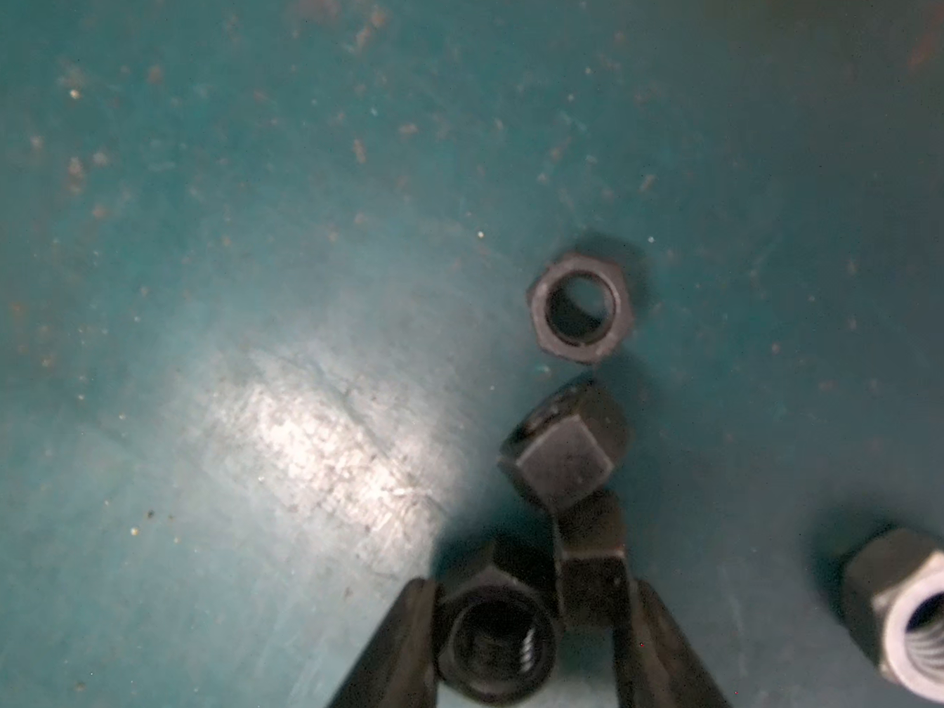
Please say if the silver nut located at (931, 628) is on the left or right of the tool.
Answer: The answer is right.
